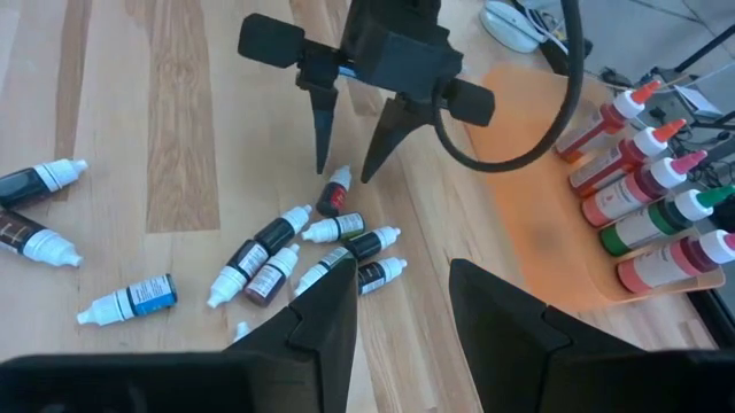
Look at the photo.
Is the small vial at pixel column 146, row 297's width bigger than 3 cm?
no
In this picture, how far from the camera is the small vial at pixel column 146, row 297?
21.1 cm
